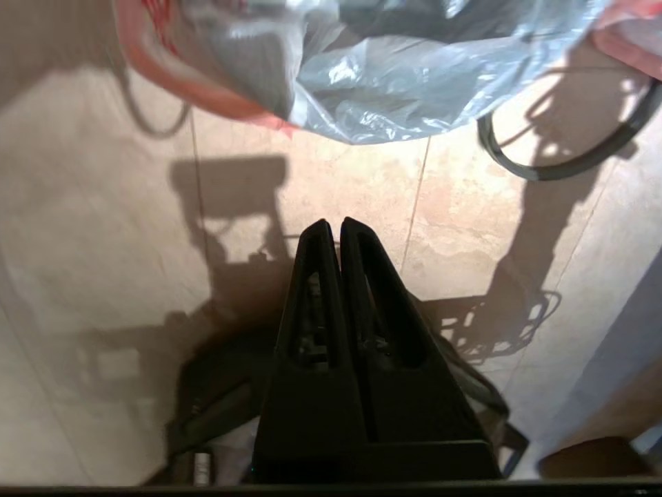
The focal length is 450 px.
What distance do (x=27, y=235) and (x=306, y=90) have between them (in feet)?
1.654

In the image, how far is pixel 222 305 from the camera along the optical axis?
0.700 m

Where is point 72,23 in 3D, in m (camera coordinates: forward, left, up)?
(0.447, 0.274, 0.238)

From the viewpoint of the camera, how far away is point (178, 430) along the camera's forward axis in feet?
1.781

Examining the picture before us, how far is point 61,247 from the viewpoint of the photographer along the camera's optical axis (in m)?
0.591

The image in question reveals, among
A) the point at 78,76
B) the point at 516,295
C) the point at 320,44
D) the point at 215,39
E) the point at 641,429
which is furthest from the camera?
the point at 641,429

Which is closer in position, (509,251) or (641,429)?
(509,251)

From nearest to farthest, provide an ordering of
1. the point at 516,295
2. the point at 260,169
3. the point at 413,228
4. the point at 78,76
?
the point at 78,76
the point at 260,169
the point at 413,228
the point at 516,295

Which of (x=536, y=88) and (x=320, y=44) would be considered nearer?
(x=320, y=44)

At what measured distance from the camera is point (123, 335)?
69.9cm

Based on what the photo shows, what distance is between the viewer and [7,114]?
1.582ft

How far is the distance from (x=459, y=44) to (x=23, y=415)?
0.916 m

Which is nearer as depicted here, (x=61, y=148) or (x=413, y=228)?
(x=61, y=148)

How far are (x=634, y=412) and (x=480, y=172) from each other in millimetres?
874

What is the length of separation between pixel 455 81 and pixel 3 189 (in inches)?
21.79

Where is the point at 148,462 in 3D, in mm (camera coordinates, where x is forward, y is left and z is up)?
(909, 393, -457)

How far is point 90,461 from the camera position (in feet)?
2.861

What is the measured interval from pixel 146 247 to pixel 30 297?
0.654 feet

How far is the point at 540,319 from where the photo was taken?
0.866m

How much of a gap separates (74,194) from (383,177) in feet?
1.345

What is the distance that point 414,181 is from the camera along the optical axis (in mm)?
636

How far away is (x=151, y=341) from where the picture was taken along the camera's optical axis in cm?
71.8

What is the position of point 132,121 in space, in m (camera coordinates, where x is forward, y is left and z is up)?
(0.514, 0.240, 0.152)
